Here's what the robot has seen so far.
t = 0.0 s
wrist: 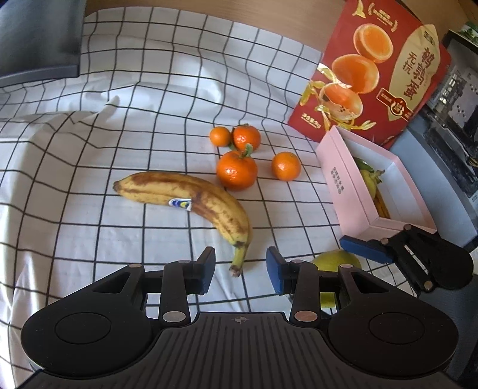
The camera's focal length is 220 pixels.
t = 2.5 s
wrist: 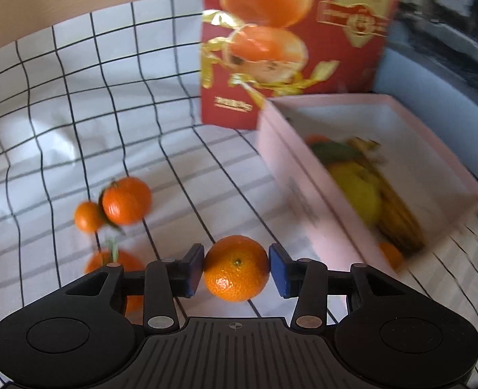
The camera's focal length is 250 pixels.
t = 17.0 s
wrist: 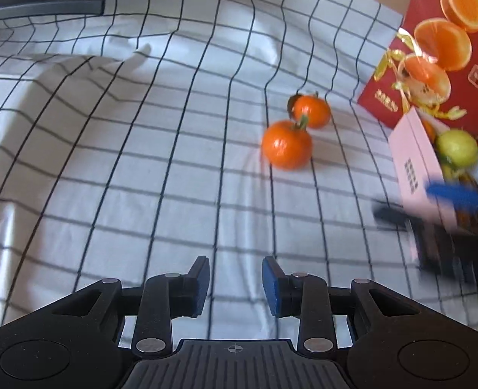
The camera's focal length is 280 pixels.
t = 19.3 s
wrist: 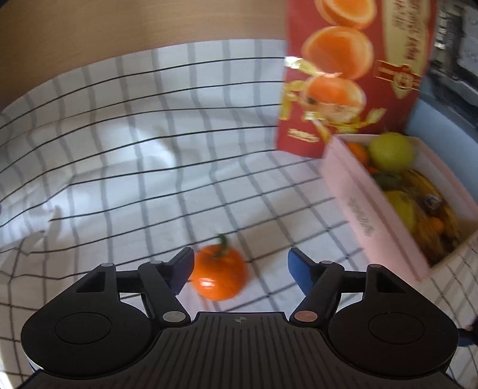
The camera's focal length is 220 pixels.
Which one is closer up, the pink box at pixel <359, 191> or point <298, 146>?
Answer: Comparing the pink box at pixel <359, 191> and point <298, 146>, the smaller distance from the camera belongs to the pink box at pixel <359, 191>.
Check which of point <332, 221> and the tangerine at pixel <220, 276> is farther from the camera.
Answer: Measured from the camera, the farther of point <332, 221> and the tangerine at pixel <220, 276> is point <332, 221>.
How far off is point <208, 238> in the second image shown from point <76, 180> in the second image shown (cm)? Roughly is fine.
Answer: The actual distance between point <76, 180> in the second image shown and point <208, 238> in the second image shown is close to 15 centimeters.
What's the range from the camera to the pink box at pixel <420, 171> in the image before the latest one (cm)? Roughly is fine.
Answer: The distance from the camera to the pink box at pixel <420, 171> in the image before the latest one is 28 centimeters.
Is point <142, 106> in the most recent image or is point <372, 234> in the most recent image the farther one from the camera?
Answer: Of point <142, 106> in the most recent image and point <372, 234> in the most recent image, the one farther from the camera is point <142, 106> in the most recent image.
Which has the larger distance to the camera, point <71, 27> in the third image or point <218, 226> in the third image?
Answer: Between point <71, 27> in the third image and point <218, 226> in the third image, the one lying at greater depth is point <71, 27> in the third image.
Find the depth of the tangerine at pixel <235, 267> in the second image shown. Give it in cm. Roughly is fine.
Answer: Looking through the camera, the tangerine at pixel <235, 267> in the second image shown is about 13 centimeters away.
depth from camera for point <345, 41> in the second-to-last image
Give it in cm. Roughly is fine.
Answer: Point <345, 41> in the second-to-last image appears at a camera distance of 38 centimeters.
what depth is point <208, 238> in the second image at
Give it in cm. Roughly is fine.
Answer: The camera is separated from point <208, 238> in the second image by 21 centimeters.
